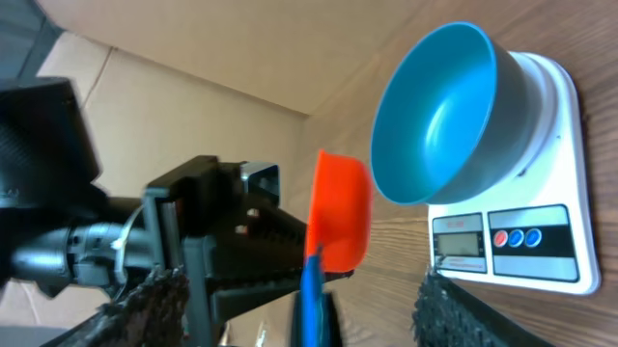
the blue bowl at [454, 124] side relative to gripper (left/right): right
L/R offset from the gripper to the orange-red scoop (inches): right: 0.6
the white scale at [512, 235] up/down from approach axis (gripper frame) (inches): down: 3.4
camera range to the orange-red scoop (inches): 5.4
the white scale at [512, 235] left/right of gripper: right
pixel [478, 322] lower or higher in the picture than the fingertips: lower
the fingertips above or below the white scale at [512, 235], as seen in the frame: below
